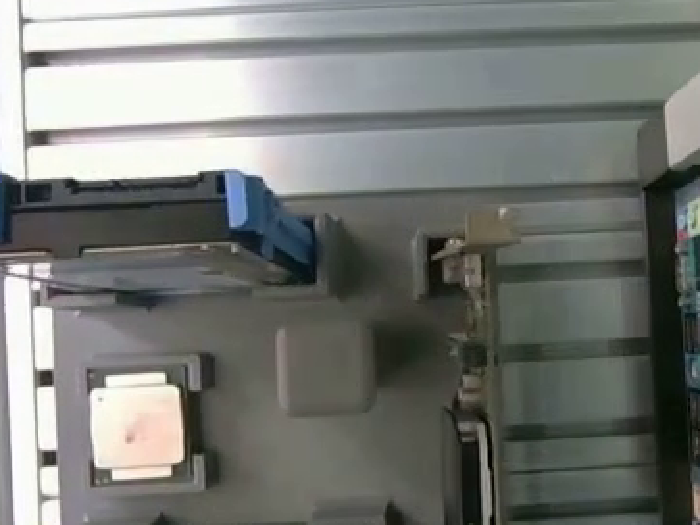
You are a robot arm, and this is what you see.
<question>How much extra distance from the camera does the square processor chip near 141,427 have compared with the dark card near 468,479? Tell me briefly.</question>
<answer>Close to 0.075 meters.</answer>
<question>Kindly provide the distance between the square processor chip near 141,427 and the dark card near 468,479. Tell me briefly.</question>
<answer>Close to 0.161 meters.</answer>
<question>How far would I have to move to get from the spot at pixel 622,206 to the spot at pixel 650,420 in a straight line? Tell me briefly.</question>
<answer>Straight line: 0.109 meters.</answer>
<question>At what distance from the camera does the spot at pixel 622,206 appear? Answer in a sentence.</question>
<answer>I'd say 0.371 meters.</answer>
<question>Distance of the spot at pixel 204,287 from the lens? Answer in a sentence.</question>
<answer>The camera is 0.345 meters from the spot at pixel 204,287.</answer>
